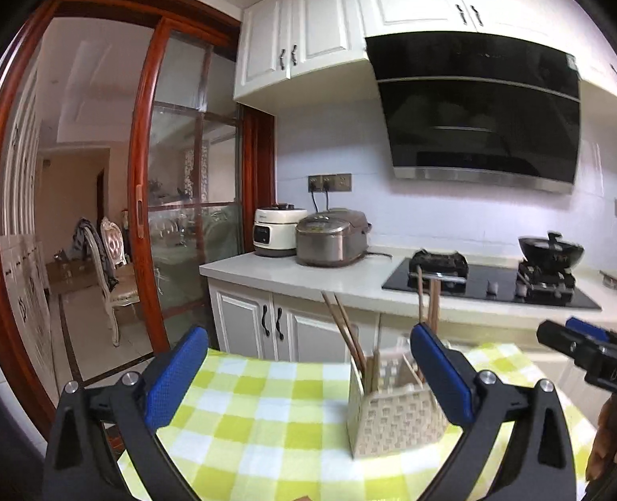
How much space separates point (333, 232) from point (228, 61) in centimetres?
125.8

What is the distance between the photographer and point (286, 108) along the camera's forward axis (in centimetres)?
126.0

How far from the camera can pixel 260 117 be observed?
1.368 meters

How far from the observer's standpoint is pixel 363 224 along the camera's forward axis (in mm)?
1015

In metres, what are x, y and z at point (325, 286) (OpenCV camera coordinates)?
(0.051, 0.107, 0.738)

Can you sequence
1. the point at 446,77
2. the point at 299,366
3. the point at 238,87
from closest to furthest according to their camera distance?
the point at 299,366, the point at 446,77, the point at 238,87

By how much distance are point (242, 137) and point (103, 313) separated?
2595mm

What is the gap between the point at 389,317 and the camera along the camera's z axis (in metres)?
0.634

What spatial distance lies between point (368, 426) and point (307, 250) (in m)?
0.766

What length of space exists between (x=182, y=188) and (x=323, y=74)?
836mm

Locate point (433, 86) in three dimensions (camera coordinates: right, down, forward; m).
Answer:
(0.459, -0.612, 0.678)

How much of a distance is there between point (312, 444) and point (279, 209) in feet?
3.278

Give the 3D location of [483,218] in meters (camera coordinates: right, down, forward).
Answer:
(0.796, -0.152, 0.909)

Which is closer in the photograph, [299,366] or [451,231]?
[299,366]

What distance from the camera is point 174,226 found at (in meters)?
1.045

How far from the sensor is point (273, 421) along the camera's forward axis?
1.073 ft

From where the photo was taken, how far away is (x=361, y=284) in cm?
73.8

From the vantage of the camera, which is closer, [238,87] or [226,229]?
[238,87]

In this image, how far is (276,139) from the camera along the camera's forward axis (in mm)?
1408

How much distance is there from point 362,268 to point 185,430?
0.792m

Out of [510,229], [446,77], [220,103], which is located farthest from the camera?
[220,103]

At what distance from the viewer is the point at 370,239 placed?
122.2 cm
